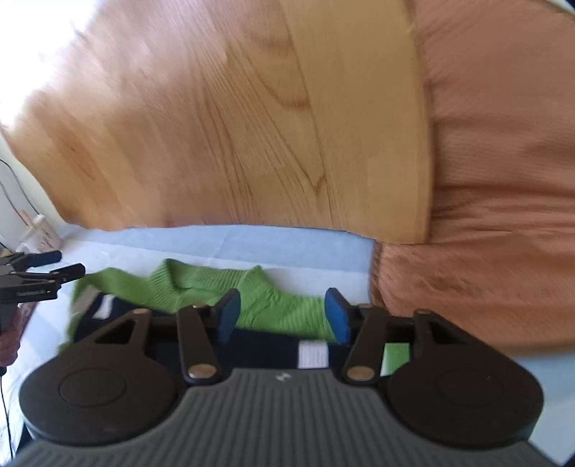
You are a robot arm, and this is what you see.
Of the spot at pixel (438, 73) and the brown cushion near (503, 180), the shallower in depth is the spot at pixel (438, 73).
Of the blue-striped cloth near (269, 349) and the spot at pixel (226, 232), the one sitting further away is the spot at pixel (226, 232).
Straight-line distance, the brown cushion near (503, 180) to the blue-striped cloth near (269, 349): 233 mm.
The vector from the spot at pixel (473, 51) to the spot at pixel (318, 274) has a length of 209 mm.
